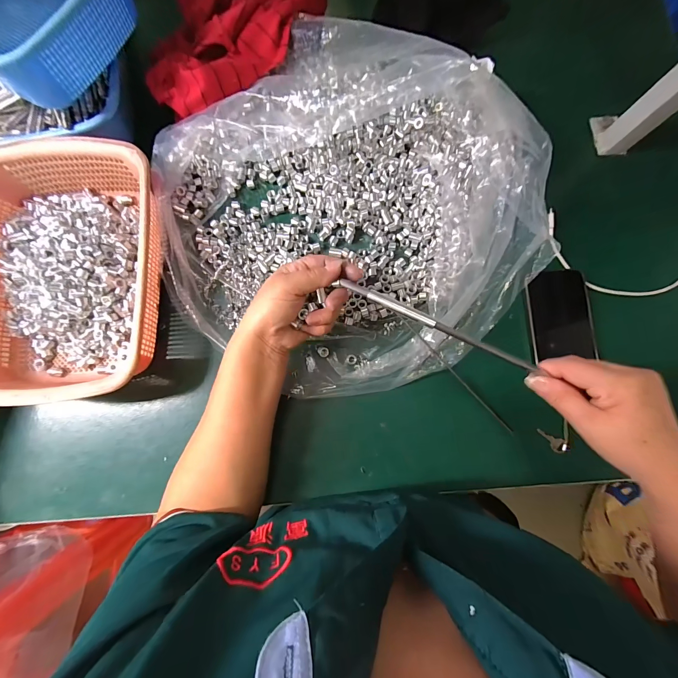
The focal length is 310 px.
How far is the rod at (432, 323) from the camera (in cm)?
31.3
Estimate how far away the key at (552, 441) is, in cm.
38.1
